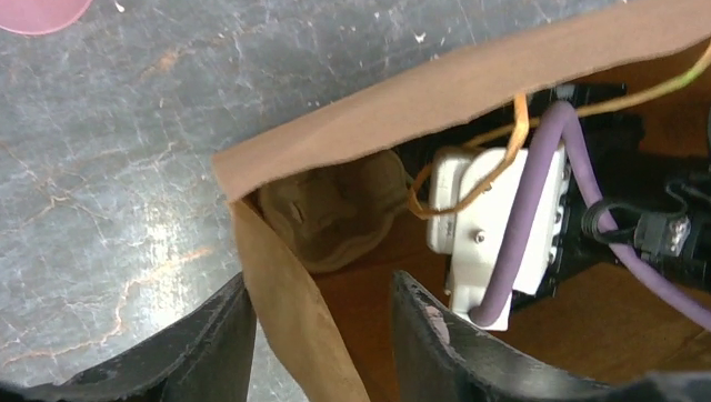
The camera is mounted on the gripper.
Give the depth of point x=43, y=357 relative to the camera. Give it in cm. 38.4 cm.
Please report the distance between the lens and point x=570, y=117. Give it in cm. 15.2 cm.
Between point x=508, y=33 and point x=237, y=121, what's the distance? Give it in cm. 27.8 cm.
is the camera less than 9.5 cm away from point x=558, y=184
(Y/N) N.
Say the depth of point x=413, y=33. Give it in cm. 46.4 cm.
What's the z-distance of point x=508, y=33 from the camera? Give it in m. 0.487 m.
